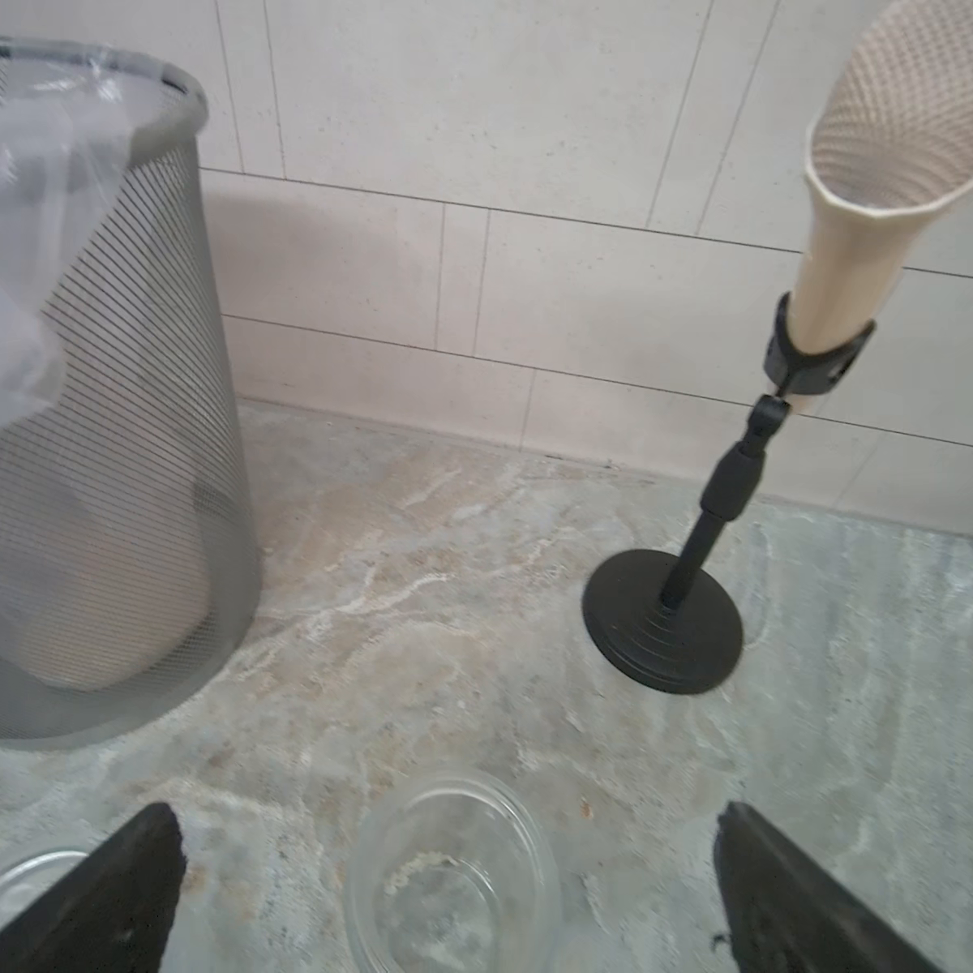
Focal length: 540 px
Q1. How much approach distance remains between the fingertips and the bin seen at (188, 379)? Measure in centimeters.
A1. 20.1 cm.

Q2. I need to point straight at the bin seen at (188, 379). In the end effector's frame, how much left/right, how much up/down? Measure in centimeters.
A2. 12.4 cm left, then 2.5 cm up.

